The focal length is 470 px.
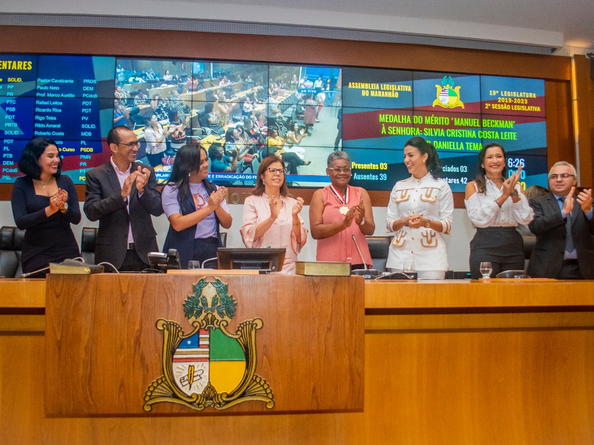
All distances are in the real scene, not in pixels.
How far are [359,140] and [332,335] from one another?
3.72 meters

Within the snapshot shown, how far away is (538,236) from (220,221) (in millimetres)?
1882

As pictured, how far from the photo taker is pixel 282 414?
1.35 m

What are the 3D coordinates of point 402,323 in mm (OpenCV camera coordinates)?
(337, 323, 1502)

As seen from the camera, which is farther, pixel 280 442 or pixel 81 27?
pixel 81 27

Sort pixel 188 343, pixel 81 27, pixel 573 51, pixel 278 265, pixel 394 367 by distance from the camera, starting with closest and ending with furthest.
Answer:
pixel 188 343
pixel 394 367
pixel 278 265
pixel 81 27
pixel 573 51

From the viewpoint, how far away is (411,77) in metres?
4.94

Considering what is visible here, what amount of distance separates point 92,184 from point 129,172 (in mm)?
246

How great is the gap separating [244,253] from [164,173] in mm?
3144

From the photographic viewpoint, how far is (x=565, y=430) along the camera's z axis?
1541 millimetres

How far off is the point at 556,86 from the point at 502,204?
3386 mm

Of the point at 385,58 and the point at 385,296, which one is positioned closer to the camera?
the point at 385,296

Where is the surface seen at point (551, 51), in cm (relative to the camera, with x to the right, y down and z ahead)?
(290, -195, 534)

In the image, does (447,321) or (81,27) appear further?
(81,27)

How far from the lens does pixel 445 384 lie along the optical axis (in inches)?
58.7

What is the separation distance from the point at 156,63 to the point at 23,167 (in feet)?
7.81

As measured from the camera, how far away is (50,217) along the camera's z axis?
2.54 m

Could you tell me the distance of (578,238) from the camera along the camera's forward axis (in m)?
2.69

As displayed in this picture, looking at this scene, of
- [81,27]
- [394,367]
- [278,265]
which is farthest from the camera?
[81,27]

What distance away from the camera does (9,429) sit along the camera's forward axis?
4.43 feet

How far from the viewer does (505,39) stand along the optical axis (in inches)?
201

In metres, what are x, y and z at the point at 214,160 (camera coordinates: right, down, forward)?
(-0.80, -0.61, 4.56)

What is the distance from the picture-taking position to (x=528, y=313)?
1.57 metres
